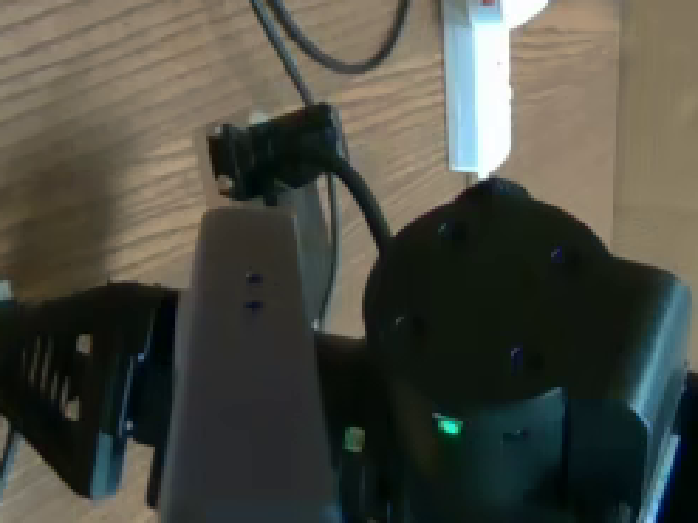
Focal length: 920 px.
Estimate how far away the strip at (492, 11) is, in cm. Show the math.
True span ≈ 6.4 cm
Endpoints: (442, 14), (544, 8)
Span in pixels = √((544 - 442)² + (14 - 8)²) = 102 px
Distance from the camera = focal length × true span / span in pixels = 920 × 6.4 / 102 = 57.7 cm
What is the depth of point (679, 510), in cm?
25.1
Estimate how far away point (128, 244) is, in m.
0.405
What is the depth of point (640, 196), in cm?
95.9
